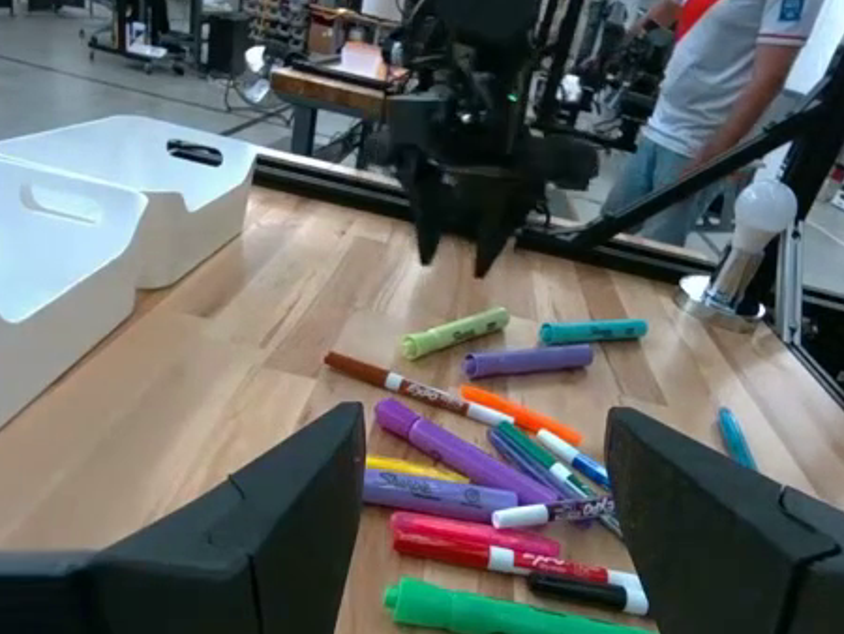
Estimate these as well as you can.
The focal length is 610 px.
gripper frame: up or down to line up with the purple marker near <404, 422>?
down

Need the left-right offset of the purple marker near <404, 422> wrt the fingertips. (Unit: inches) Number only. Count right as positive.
-1.4

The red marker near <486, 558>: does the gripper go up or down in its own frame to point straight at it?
down

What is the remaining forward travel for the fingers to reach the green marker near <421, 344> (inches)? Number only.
13.1

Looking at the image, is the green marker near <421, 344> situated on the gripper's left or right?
left

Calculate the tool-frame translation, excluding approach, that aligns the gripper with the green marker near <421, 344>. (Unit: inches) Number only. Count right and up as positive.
-1.1, -4.3

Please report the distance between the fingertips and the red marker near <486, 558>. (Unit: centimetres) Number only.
20.0

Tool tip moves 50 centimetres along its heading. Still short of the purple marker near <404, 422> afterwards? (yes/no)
No.

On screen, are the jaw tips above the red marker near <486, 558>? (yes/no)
Yes.

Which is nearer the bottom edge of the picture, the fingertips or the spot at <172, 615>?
The spot at <172, 615>.

